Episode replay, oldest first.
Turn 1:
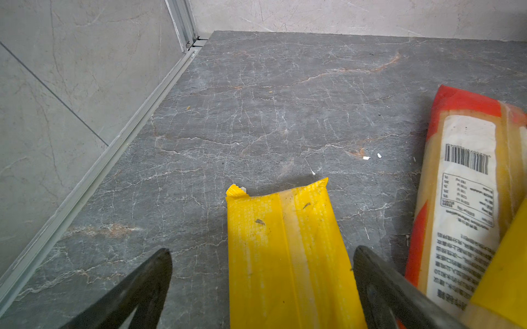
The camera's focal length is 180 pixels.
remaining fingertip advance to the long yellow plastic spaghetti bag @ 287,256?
0.017m
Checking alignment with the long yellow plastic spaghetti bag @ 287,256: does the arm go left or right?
right
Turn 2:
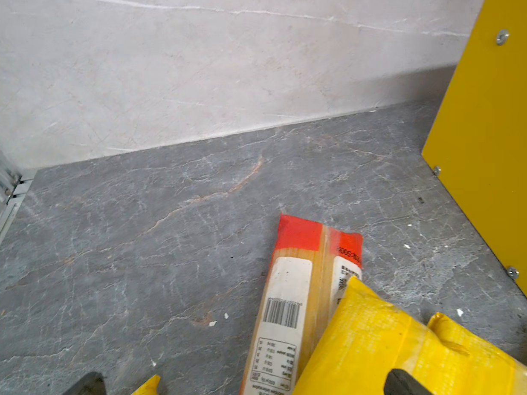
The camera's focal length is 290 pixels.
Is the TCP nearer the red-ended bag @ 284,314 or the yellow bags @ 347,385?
the yellow bags
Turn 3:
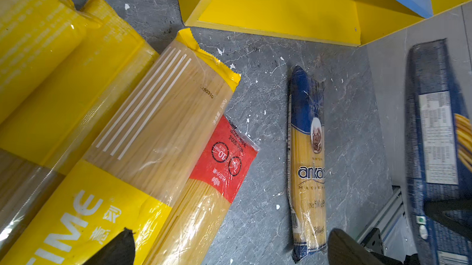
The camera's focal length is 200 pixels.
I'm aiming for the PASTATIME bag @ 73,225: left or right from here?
left
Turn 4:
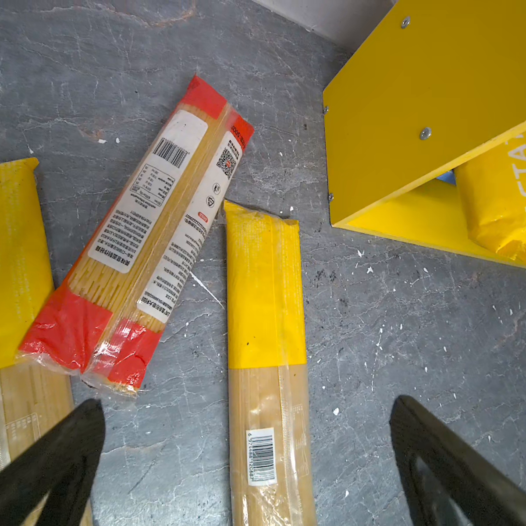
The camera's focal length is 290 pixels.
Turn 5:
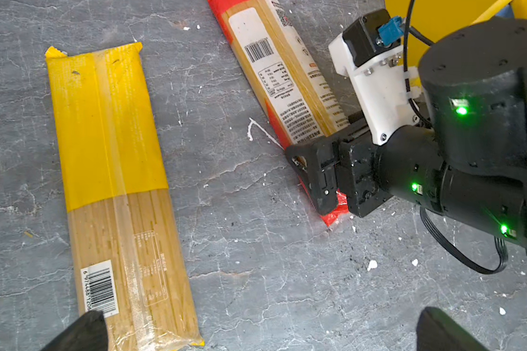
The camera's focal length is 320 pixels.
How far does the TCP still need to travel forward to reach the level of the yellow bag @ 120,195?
0.166m
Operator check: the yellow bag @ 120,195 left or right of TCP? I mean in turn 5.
left
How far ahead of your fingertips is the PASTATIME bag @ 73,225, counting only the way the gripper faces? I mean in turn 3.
0.027m
